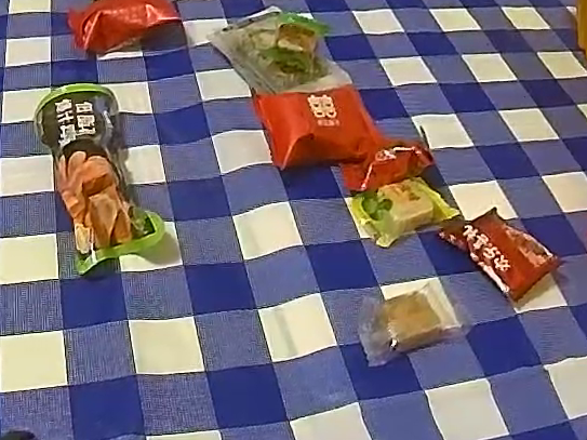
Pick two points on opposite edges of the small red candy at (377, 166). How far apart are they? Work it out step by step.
Physical size ≈ 4.3 cm
Opposite edges: (342, 176), (429, 152)
Size in the image = √((429 - 342)² + (176 - 152)²) = 90 px
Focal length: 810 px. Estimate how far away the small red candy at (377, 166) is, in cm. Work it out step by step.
Depth = focal length · physical size / size in the image = 810 · 4.3 / 90 = 38.7 cm
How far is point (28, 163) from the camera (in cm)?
38.6
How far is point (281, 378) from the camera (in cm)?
31.8
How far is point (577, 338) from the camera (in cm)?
34.1
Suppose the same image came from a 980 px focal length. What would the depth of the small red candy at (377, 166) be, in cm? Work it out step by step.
Depth = focal length · physical size / size in the image = 980 · 4.3 / 90 = 46.8 cm
